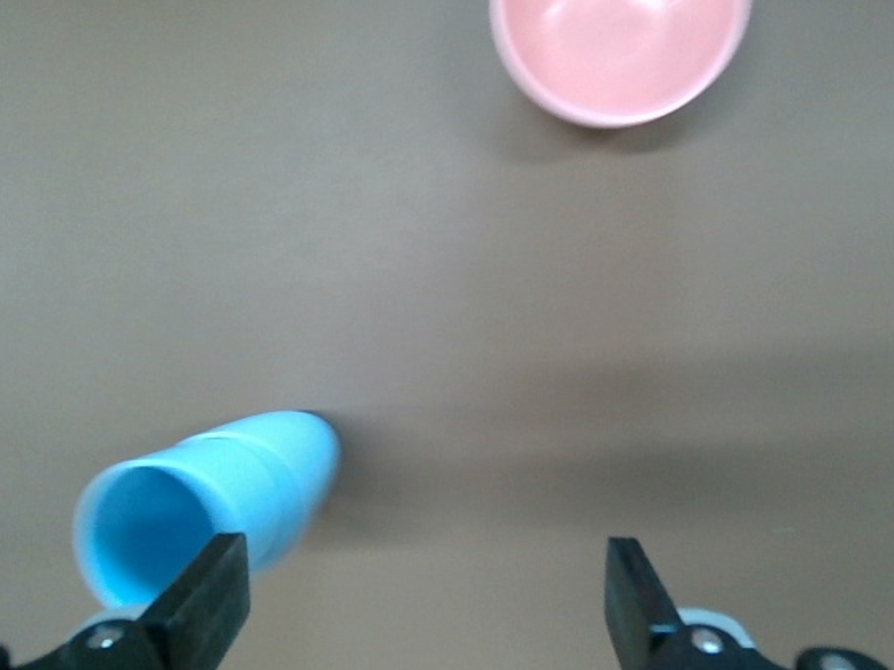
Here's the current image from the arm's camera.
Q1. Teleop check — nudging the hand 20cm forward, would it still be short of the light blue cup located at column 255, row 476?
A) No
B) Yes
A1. A

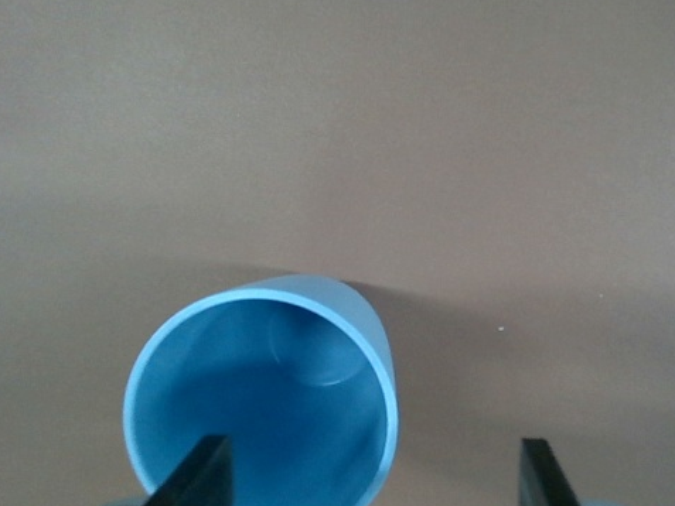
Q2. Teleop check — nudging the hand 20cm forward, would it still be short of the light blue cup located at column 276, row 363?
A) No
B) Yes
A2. A

